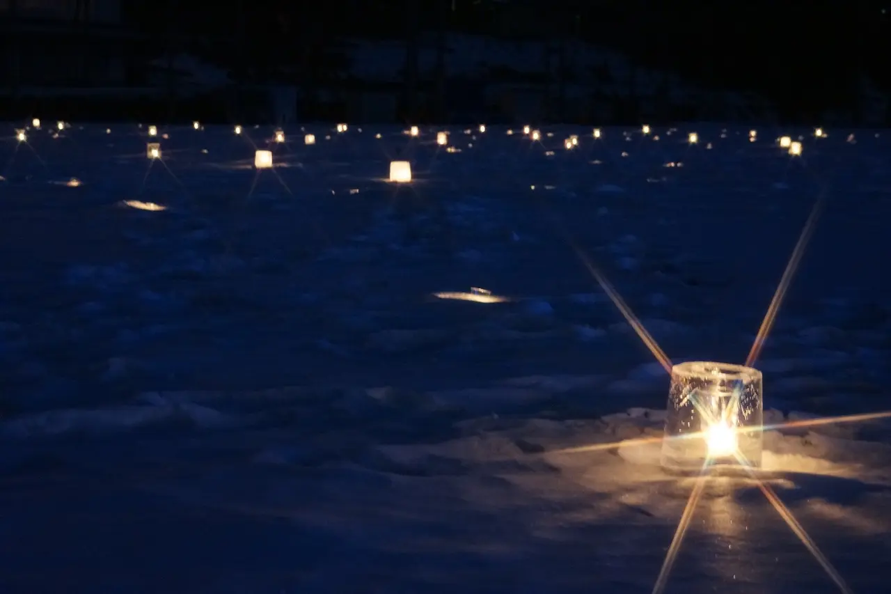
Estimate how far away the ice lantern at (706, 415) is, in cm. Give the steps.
Edges: (697, 361), (697, 471)
Real span: about 30.1 cm
Apparent span = 471 - 361 = 110 px
Focal length: about 1170 px
Depth = focal length * real span / apparent span = 1170 * 30.1 / 110 = 320.2 cm
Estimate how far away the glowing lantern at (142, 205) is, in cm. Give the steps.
Edges: (123, 203), (166, 209)
Real span: about 36.2 cm
Apparent span = sqrt((166 - 123)^2 + (209 - 203)^2) = 43 px
Depth = focal length * real span / apparent span = 1170 * 36.2 / 43 = 985.0 cm
